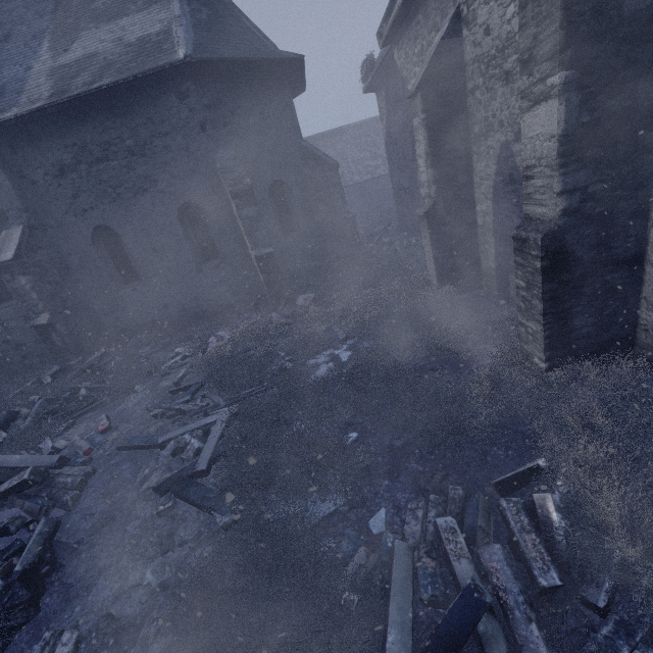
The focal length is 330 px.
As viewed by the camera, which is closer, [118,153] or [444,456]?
[444,456]

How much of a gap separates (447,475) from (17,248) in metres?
12.1

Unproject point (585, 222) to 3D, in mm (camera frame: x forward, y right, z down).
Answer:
(3764, 2982, -1194)

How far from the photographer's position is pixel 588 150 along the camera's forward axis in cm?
346

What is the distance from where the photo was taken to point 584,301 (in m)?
4.14

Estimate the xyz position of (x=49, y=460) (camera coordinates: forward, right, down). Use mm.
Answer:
(5875, -4985, 2414)

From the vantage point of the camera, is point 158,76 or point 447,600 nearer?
point 447,600

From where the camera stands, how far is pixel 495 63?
5699 millimetres

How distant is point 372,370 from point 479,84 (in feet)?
19.4

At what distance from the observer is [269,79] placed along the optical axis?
10367 mm

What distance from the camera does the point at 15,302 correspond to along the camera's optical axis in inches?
434

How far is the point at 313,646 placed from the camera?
8.39 feet

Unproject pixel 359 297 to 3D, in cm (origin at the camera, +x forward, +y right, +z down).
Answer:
(988, 100, -88)

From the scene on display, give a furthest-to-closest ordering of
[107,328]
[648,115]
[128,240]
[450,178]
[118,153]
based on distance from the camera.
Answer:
[107,328] > [128,240] > [118,153] > [450,178] > [648,115]

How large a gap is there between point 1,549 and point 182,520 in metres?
2.62

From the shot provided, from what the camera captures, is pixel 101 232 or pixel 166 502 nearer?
pixel 166 502

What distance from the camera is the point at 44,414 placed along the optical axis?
7.75 meters

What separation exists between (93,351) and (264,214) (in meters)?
7.28

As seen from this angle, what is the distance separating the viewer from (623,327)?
14.1ft

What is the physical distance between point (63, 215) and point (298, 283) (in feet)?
24.9

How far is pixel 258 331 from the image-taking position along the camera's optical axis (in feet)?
29.0

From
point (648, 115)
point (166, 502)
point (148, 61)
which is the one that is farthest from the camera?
point (148, 61)

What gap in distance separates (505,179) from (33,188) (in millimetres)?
12756
